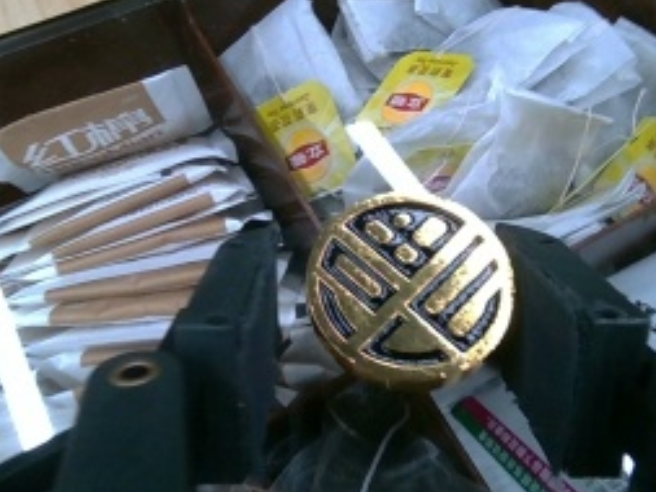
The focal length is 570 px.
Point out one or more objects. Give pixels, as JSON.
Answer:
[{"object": "round gold-and-black knob", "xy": [410, 291]}]

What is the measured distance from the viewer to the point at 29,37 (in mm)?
155

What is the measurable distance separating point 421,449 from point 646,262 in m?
0.087

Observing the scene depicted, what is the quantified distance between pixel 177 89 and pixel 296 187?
5.0cm

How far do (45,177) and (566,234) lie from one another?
14.2 cm

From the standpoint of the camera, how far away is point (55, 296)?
5.23 inches

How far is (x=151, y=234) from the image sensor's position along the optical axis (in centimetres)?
14.7

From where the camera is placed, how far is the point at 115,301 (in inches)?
5.18

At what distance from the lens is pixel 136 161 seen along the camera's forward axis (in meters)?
0.162

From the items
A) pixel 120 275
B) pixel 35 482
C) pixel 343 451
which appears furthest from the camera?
pixel 120 275

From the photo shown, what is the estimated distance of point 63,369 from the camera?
0.115 metres

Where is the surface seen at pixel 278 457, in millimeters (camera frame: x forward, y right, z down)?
(107, -9, 40)

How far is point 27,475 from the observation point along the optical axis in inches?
2.43

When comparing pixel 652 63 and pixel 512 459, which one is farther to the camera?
pixel 652 63

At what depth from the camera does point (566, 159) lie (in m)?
0.149

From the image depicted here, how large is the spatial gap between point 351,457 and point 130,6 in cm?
13.7

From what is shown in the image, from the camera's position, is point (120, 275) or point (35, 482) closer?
point (35, 482)

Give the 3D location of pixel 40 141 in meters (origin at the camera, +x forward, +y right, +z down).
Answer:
(0.158, -0.080, -0.029)
